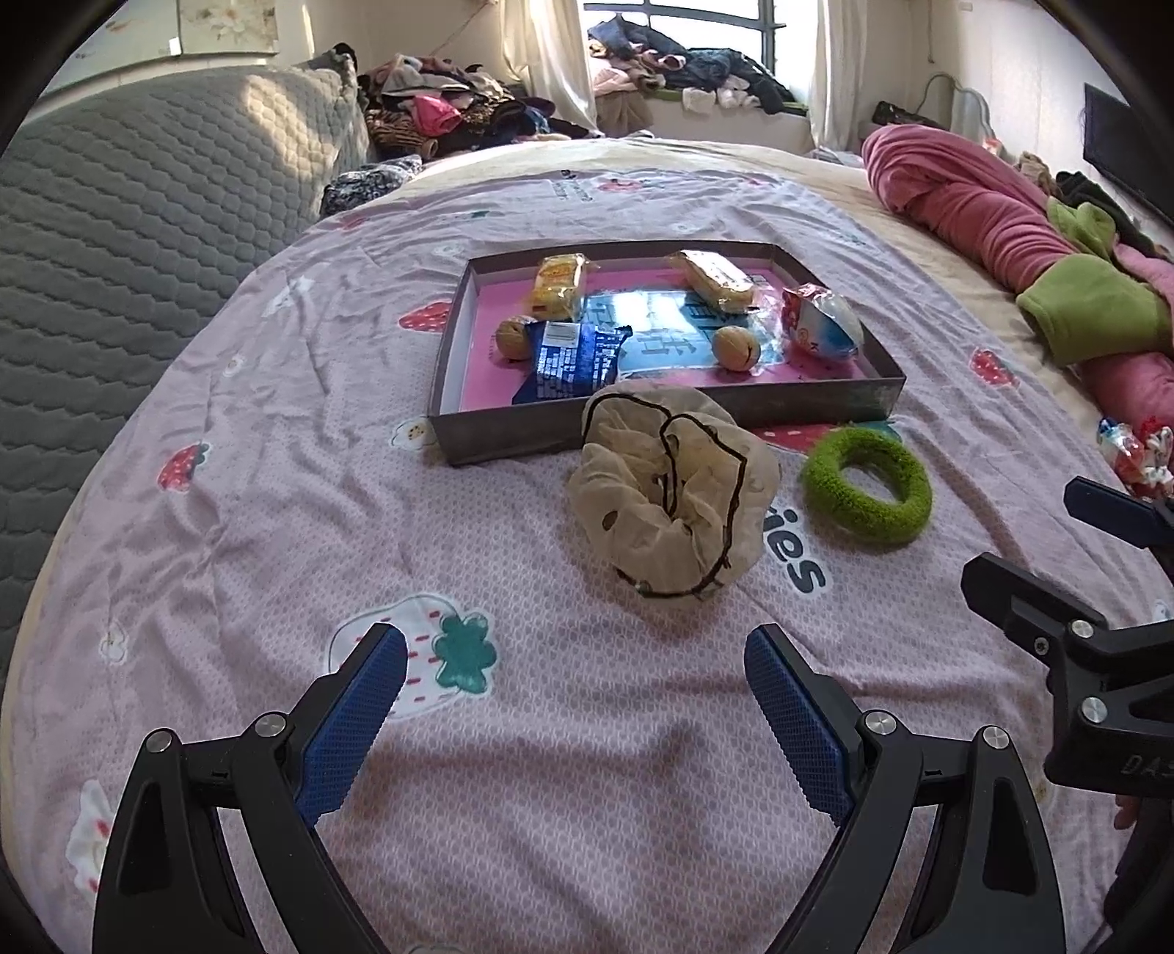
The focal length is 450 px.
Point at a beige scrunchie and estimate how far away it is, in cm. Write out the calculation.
Location: (674, 488)
Edges: (574, 472), (765, 512)
Span in pixels = sqrt((765 - 574)^2 + (512 - 472)^2) = 195 px
True span ≈ 8.1 cm
Depth = focal length * true span / span in pixels = 450 * 8.1 / 195 = 18.7 cm
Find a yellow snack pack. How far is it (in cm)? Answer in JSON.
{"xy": [560, 282], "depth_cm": 33.0}
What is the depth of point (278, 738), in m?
0.06
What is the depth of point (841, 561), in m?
0.19
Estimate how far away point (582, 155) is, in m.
0.94
